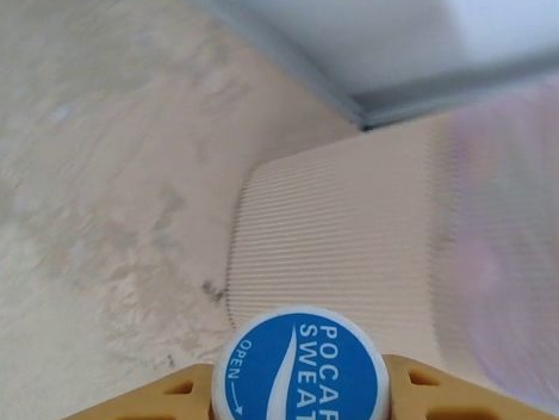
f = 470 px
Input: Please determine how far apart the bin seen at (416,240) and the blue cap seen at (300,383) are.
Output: 268 millimetres.
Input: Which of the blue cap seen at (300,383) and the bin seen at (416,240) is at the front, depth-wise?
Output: The blue cap.
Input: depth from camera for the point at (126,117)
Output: 370 millimetres.
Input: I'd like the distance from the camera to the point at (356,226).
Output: 363 millimetres.
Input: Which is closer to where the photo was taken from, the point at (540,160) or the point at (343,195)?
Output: The point at (540,160).
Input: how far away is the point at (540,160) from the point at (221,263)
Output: 279 millimetres.
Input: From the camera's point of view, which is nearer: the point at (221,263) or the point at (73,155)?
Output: The point at (73,155).
